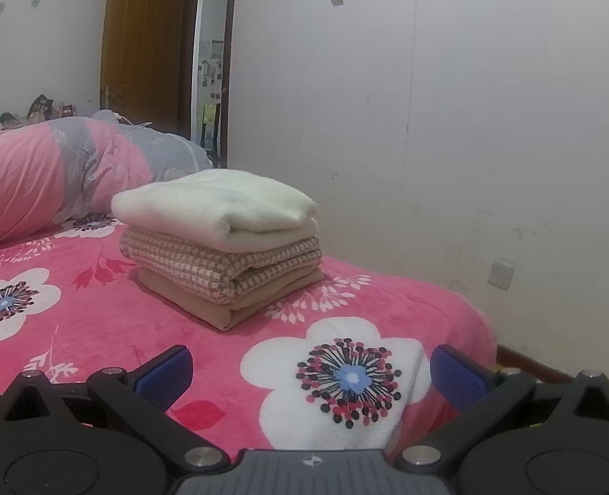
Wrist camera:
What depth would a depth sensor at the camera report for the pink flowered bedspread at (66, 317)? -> 0.48 m
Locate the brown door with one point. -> (141, 47)
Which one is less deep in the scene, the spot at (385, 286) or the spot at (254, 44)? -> The spot at (385, 286)
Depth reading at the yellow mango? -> No yellow mango visible
